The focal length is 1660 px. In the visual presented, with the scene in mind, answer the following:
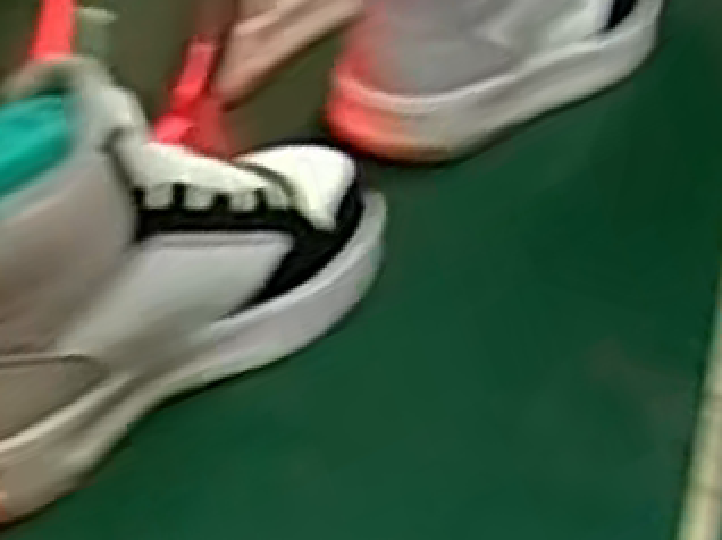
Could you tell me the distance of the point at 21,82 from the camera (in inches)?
24.09

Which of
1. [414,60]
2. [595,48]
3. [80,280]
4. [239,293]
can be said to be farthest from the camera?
[595,48]

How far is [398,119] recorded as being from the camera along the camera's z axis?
84.5 centimetres

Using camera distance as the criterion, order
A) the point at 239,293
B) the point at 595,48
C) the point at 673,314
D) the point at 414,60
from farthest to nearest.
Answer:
the point at 595,48 > the point at 414,60 > the point at 673,314 > the point at 239,293

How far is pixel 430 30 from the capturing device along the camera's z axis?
2.675 feet

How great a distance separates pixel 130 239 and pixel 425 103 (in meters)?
0.263

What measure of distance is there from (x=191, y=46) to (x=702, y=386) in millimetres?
279

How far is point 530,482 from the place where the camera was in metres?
0.652

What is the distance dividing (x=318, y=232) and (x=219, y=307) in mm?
65

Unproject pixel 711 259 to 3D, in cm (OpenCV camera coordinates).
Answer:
(16.4, -0.5, 77.7)

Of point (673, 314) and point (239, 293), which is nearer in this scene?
point (239, 293)

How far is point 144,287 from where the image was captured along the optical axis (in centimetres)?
62.8

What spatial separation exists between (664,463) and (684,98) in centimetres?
34.3

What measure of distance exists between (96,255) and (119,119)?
1.98 inches

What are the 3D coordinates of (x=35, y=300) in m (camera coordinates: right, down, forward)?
(-0.116, 0.011, 0.590)

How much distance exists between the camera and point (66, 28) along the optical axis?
616 mm

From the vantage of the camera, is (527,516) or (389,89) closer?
(527,516)

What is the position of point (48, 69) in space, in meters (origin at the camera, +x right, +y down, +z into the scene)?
(-0.115, -0.074, 0.608)

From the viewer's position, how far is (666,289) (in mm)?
768

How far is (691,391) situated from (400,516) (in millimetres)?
139

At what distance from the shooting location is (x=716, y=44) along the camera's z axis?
982mm

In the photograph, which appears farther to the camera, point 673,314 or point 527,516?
point 673,314

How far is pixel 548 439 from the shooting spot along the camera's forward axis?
675 mm
